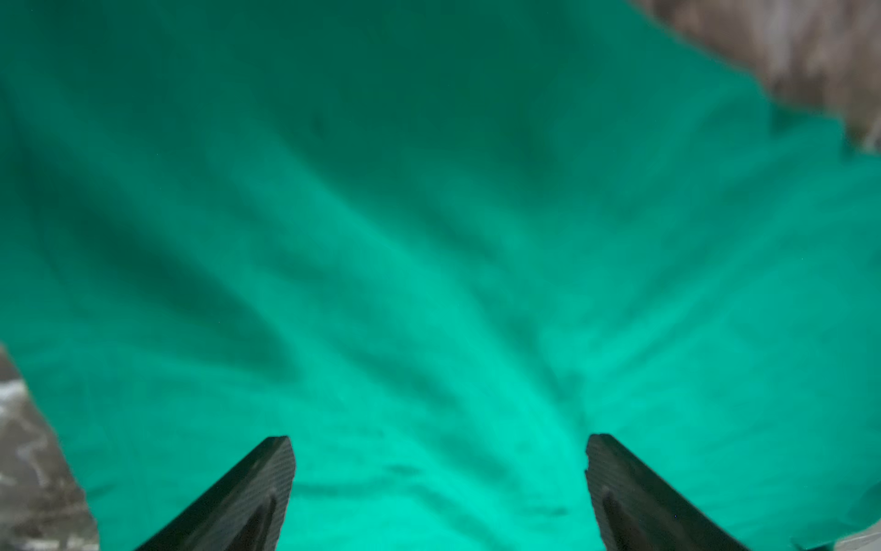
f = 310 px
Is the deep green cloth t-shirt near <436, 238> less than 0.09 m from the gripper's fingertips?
yep
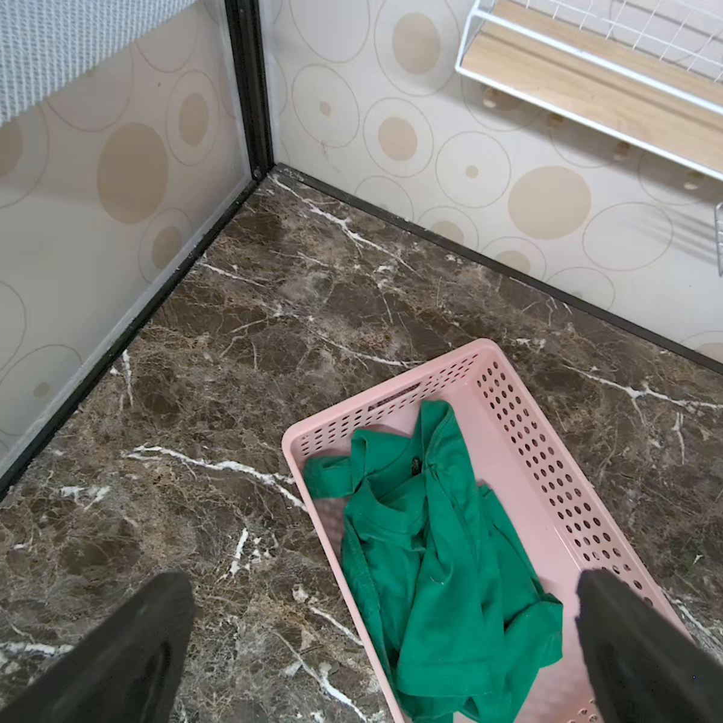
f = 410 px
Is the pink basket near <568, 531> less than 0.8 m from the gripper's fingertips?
yep
